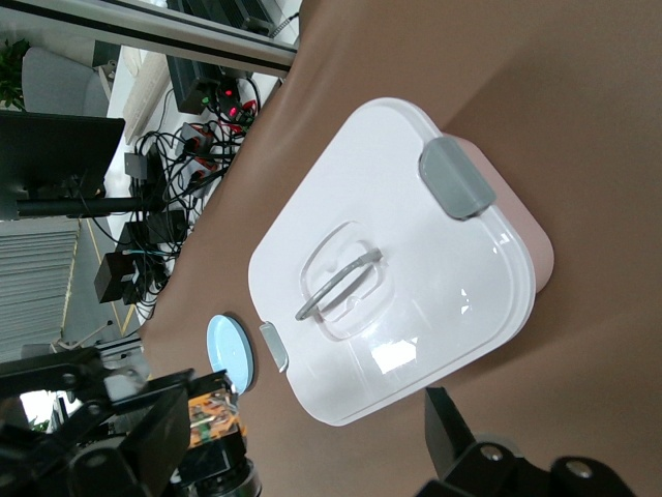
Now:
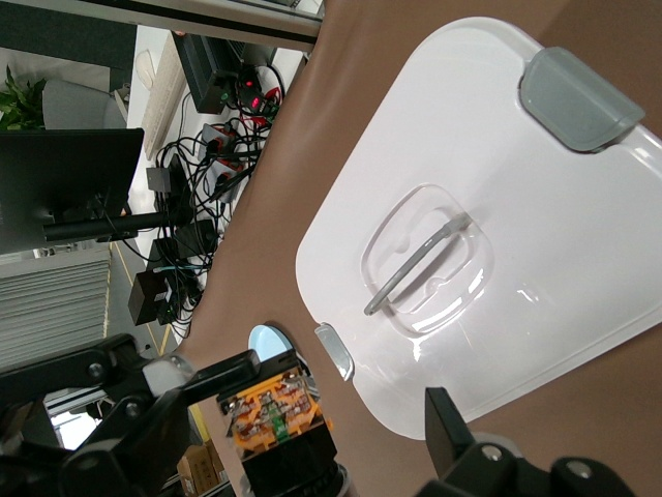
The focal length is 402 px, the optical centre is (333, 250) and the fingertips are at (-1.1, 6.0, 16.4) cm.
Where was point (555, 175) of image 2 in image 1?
[437, 232]
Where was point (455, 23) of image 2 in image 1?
[382, 100]
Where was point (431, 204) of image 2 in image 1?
[356, 237]
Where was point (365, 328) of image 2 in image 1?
[299, 330]
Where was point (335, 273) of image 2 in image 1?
[280, 281]
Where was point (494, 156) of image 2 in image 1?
[400, 209]
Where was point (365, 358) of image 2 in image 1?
[297, 355]
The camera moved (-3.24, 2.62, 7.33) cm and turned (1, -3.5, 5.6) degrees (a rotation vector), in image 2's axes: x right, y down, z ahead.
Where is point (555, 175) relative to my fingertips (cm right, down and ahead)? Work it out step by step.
Match in image 1: (437, 232)
Lens distortion: small
Without the rotation = (437, 232) rotated by (-1, 3.5, -5.6) degrees = (462, 227)
Disparity in x = 462 - 555 = -93 px
Pixels from centre = 462 - 333 = 129 px
Depth = (focal length * move right - pixels from centre * move ahead) / disparity = (402 * (-3.24) - 129 * 7.33) / (-93) = (-1302.48 - 945.57) / (-93) = -2248.05 / (-93) = 24.2 cm
Right of the camera = (x - centre x) * depth / focal length = (555 - 333) * 24.2 / 402 = 13.4 cm
Down from the camera = (y - centre y) * depth / focal length = (175 - 250) * 24.2 / 402 = -4.5 cm
Offset = (right, down, depth) - fingertips = (13.4, -4.5, 24.2) - (-1.1, 6.0, 16.4) = (14.5, -10.5, 7.8) cm
Between the fingers? no
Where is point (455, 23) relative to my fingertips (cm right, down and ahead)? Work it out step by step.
Match in image 1: (382, 100)
Lens distortion: small
Without the rotation = (382, 100) rotated by (-1, 3.5, -5.6) degrees = (392, 101)
Disparity in y = 101 - 23 = 78 px
Pixels from centre = 101 - 250 = -149 px
Depth = (focal length * move down - pixels from centre * move ahead) / disparity = (402 * 2.62 - (-149) * 7.33) / 78 = (1053.24 - (-1092.17)) / 78 = 2145.41 / 78 = 27.5 cm
Right of the camera: about 8.4 cm
Down from the camera: about -15.7 cm
Offset = (right, down, depth) - fingertips = (8.4, -15.7, 27.5) - (-1.1, 6.0, 16.4) = (9.5, -21.7, 11.1) cm
Between the fingers? no
